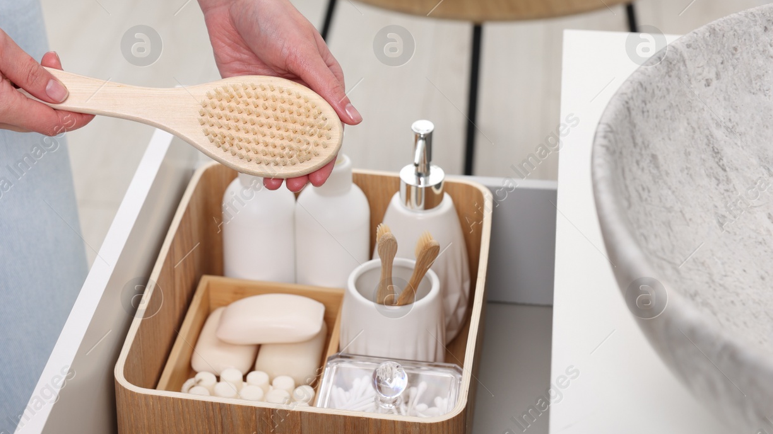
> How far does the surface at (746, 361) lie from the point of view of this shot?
about 66.3 cm
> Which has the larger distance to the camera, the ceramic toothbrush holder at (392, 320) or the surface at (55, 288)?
the surface at (55, 288)
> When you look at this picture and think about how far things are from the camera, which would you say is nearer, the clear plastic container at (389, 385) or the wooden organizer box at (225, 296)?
the clear plastic container
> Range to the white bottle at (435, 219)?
about 104.0 cm
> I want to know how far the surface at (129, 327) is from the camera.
about 100.4 cm
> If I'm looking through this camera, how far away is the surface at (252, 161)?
about 96.9 cm
